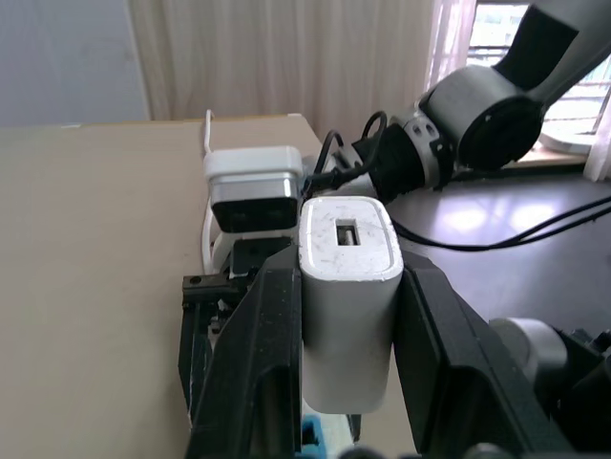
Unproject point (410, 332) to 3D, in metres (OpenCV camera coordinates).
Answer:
(0.021, 0.021, 0.077)

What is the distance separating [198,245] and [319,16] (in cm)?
142.0

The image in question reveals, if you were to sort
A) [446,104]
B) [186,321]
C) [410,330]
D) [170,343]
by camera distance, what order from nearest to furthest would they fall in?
1. [410,330]
2. [186,321]
3. [170,343]
4. [446,104]

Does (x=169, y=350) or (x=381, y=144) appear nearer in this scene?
(x=169, y=350)

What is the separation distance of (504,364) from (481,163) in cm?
25.2

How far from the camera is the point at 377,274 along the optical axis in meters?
0.076

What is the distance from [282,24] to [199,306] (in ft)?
4.880

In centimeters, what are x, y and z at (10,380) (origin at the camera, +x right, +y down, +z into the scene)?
(-17.4, 8.8, 21.5)

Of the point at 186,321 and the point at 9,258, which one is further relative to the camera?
the point at 9,258

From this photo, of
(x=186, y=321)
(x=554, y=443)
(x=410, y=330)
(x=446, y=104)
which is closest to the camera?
(x=554, y=443)

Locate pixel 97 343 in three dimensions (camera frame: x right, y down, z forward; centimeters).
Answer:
(-13.4, 7.3, 23.7)

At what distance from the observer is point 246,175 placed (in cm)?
16.9

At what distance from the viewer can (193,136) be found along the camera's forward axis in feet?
1.914

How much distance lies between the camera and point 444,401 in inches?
2.51

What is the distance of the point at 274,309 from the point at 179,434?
15.9 centimetres

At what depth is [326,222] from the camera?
0.095 m

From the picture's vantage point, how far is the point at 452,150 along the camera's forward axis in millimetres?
280

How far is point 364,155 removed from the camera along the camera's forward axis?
11.44 inches

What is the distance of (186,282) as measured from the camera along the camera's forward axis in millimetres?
200

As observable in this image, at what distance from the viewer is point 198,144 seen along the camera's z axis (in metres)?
0.549

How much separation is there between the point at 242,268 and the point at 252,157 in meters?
0.057

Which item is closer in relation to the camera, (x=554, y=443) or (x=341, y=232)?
(x=554, y=443)

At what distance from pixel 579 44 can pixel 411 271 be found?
0.260 metres
